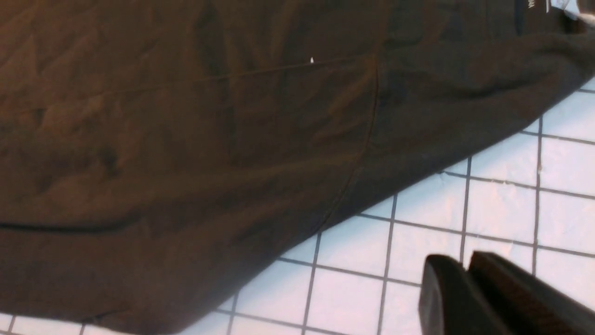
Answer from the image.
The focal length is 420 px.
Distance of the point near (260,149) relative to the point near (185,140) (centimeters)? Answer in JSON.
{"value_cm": 5.6}

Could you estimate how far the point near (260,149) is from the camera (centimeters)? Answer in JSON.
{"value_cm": 30.6}

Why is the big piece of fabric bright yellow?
The big piece of fabric is actually dark brown, not bright yellow.

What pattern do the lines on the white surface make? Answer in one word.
Grid

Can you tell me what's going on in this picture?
A large, wrinkled piece of cloth is spread over a pale surface marked with dark lines, with a dark gripper part poking in at the lower right.

